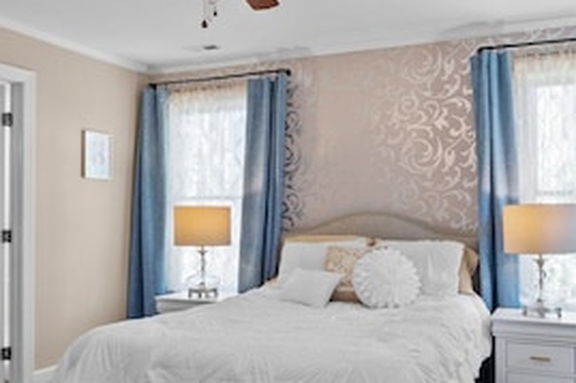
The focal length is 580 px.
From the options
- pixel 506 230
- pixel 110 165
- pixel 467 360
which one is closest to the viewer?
pixel 467 360

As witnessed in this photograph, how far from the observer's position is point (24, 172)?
14.1ft

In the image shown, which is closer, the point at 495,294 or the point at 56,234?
the point at 495,294

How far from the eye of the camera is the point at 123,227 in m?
5.25

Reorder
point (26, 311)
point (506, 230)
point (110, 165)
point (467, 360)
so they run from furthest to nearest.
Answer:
point (110, 165), point (26, 311), point (506, 230), point (467, 360)

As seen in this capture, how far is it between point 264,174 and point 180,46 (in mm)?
1237

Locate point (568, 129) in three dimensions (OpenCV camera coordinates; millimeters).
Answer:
(1915, -418, 3881)

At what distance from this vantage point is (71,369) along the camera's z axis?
8.79ft

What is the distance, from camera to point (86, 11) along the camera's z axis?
4.05 m

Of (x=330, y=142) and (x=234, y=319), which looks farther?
(x=330, y=142)

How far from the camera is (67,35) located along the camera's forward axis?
4586 millimetres

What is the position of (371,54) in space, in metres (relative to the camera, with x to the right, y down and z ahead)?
(0.66, -1.05, 4.52)

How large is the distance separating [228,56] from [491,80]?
2238 mm

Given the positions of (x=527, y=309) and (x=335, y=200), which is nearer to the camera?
(x=527, y=309)

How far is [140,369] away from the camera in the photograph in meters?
2.50

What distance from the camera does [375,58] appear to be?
451cm

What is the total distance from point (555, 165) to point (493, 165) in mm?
429

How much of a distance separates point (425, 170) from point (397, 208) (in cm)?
36

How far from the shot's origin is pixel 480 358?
3.25 m

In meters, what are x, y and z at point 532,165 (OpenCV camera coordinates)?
(1.69, -0.17, 3.95)

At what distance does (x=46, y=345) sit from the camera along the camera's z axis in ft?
14.6

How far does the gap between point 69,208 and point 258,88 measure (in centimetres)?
177

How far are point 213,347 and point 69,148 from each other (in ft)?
9.36
